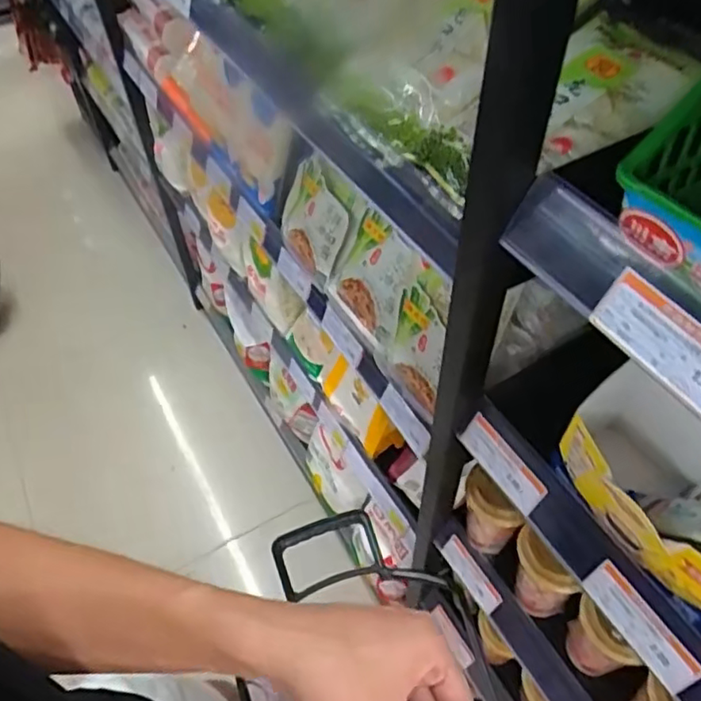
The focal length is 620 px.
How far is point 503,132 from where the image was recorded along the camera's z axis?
0.37m

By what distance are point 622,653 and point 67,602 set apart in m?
0.51

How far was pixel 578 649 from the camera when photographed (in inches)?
26.11

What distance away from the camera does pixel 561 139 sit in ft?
1.49

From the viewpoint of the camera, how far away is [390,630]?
32.1cm

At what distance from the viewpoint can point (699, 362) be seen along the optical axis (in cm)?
31.8

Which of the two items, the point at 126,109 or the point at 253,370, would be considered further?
the point at 126,109

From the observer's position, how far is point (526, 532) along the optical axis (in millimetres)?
644

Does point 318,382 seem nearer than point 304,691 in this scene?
No

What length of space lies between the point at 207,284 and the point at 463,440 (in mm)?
1135

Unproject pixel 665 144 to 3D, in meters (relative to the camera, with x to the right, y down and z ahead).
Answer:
(0.171, -0.112, 0.334)

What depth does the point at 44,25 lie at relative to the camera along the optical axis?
70.46 inches

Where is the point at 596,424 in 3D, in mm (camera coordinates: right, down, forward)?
(230, 69, 574)

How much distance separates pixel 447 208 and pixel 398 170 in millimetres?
61

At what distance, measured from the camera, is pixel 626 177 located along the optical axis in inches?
12.79

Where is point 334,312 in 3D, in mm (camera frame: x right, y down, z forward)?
(-22, -51, 817)

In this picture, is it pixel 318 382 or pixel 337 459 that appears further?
pixel 337 459

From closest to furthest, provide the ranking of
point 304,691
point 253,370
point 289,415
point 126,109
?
1. point 304,691
2. point 289,415
3. point 253,370
4. point 126,109

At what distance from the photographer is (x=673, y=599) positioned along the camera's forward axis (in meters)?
0.46

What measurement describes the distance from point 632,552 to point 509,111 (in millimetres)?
344

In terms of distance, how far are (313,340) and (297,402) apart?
34.5cm

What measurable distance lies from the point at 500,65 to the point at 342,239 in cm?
45.5

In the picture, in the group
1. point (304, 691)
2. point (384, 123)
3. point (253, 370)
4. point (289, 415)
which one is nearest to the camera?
point (304, 691)
